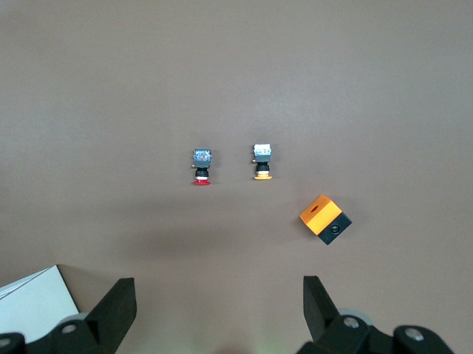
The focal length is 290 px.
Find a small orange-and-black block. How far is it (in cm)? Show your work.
Location: (324, 217)
Endpoints: (310, 204), (339, 233)
Apparent size = √((339 - 310)² + (233 - 204)²) = 41 px
Real size ≈ 8.8 cm
Distance = focal length × real size / apparent size = 290 × 8.8 / 41 = 62.2 cm
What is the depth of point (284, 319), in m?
0.694
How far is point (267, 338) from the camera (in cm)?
70.1
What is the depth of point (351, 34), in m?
0.608
